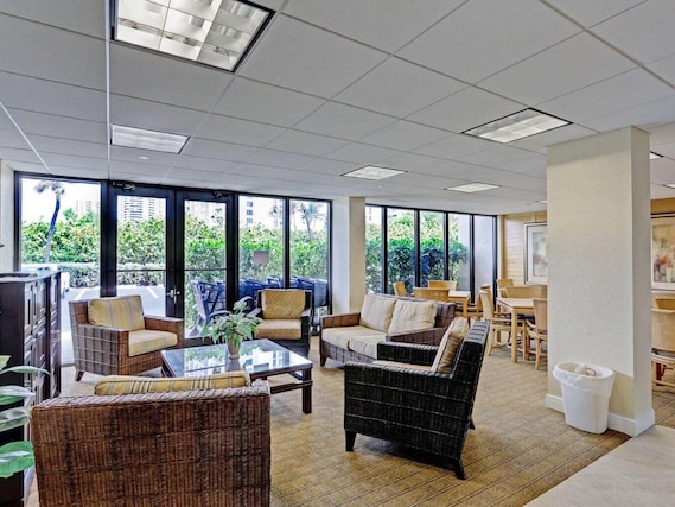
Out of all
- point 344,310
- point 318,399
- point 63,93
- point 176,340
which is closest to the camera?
point 63,93

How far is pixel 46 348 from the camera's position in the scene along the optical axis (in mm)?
3192

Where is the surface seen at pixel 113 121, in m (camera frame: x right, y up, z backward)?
(-1.66, 0.97, -2.91)

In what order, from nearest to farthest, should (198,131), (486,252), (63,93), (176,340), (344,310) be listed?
(63,93) < (198,131) < (176,340) < (344,310) < (486,252)

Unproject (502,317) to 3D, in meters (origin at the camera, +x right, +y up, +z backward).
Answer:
(2.63, -1.02, -6.32)

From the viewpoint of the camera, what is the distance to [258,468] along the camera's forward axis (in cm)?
174

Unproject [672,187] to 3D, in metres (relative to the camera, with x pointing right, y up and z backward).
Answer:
(4.73, 0.94, -5.62)

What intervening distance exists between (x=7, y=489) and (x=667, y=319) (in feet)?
17.0

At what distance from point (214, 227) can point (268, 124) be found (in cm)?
334

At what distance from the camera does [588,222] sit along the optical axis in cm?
329

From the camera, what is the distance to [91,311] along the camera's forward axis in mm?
4435

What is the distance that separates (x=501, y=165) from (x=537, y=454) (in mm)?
2909

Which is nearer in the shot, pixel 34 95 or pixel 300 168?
pixel 34 95

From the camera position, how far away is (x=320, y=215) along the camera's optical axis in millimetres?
7010

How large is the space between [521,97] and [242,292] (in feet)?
15.8

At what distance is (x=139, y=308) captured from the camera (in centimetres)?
489

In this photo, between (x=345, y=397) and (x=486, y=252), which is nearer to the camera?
(x=345, y=397)

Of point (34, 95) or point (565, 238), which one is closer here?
point (34, 95)

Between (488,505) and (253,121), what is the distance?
289cm

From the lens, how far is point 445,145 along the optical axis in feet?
11.7

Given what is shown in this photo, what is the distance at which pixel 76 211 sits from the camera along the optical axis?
5118 mm

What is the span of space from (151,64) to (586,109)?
275 cm

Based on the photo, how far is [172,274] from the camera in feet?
18.5
